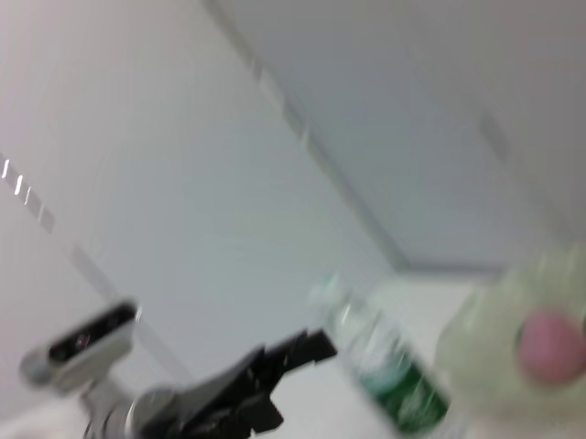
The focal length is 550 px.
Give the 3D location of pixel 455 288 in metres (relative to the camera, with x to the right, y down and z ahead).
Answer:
(0.209, 0.091, 0.746)

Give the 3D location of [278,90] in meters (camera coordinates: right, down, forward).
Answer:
(-0.033, -0.210, 0.888)

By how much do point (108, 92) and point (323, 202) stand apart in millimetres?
366

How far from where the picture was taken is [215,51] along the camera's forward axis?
864 mm

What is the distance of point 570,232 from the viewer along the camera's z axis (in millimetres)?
560

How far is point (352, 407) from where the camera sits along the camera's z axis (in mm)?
631

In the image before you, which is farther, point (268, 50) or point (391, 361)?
point (268, 50)

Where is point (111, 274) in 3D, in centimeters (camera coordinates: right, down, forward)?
(-27.1, 7.8, 80.5)

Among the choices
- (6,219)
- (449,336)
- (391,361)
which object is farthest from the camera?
(6,219)

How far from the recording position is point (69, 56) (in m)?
0.80

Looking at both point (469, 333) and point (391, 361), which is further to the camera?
point (469, 333)

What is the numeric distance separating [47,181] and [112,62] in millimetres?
196

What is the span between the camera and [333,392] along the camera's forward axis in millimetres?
689

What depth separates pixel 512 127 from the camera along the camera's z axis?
1.729 feet

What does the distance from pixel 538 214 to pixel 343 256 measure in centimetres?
38.6

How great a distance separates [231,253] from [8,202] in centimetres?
31.6

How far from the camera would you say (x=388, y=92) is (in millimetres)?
649

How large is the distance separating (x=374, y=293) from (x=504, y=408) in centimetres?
45.1

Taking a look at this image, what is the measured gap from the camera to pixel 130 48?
0.82 m

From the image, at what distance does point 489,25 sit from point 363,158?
0.36m

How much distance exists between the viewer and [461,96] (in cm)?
55.4

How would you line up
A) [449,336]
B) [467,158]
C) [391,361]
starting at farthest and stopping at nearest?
[467,158] > [449,336] > [391,361]
